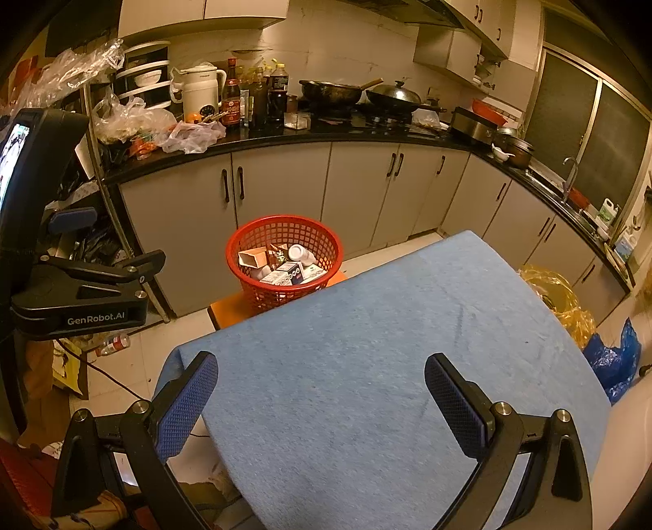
Prompt: What's the camera's distance to the point at 496,110? Round it.
Response: Around 133 centimeters.

Prompt: What's the camera's distance to the point at 391,203? Round it.
Response: Around 133 centimeters.

Prompt: What's the camera's distance to the point at 491,148? Round it.
Response: Around 132 centimeters.

Prompt: What's the camera's distance to the point at 289,120? Round it.
Response: Around 80 centimeters.

Prompt: What's the camera's distance to the point at 258,124? Round it.
Response: Around 75 centimeters.

Prompt: What's the camera's distance to the point at 238,385? Round it.
Response: Around 27 centimeters.

